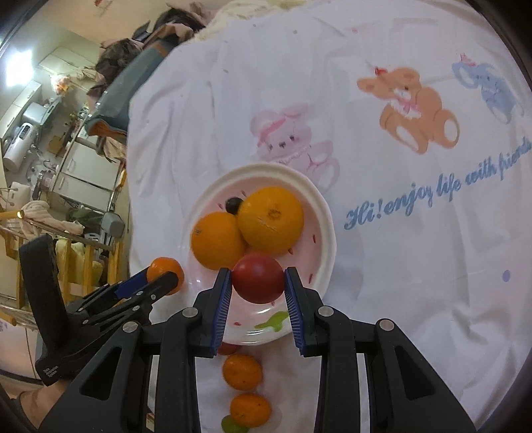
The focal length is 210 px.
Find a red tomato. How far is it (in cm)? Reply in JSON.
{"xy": [257, 274], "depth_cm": 11.1}
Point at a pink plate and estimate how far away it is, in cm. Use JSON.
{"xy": [252, 323], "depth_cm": 19.1}
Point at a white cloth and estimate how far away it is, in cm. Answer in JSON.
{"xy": [196, 133], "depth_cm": 33.1}
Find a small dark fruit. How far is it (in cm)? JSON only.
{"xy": [233, 203], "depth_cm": 23.5}
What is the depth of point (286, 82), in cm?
26.1
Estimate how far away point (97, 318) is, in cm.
11.3
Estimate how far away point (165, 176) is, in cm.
34.2
